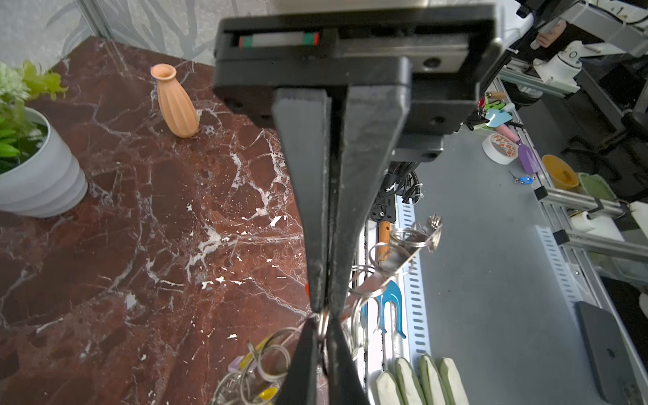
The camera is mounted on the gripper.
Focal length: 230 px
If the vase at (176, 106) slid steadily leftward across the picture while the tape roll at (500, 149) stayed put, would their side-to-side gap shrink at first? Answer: No
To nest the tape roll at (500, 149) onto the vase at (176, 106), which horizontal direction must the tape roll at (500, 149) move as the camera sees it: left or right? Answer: Left
